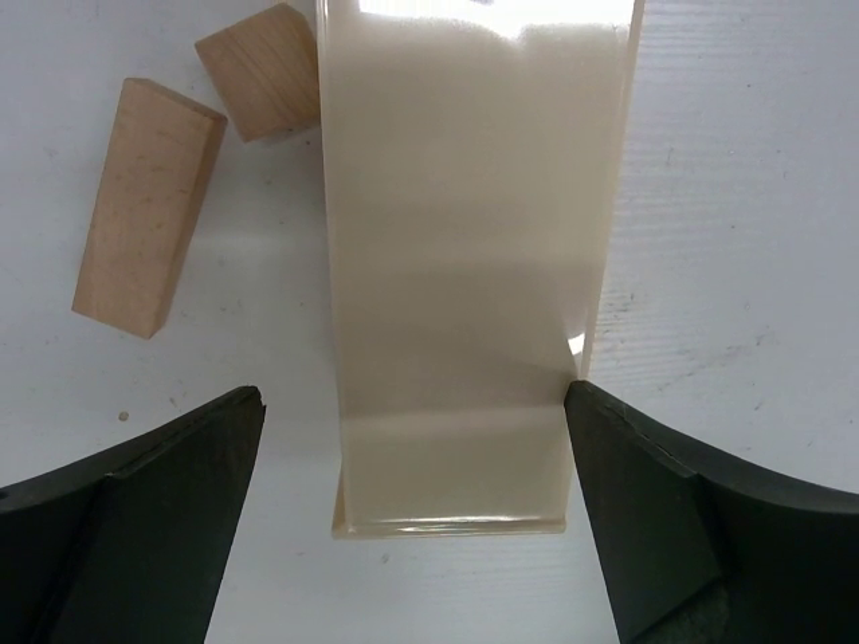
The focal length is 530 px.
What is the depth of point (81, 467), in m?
0.09
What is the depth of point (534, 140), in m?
0.13
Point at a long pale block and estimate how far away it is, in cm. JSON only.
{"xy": [475, 114], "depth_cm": 12.4}
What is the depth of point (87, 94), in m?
0.18
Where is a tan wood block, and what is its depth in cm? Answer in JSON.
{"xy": [165, 140], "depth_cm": 17.4}
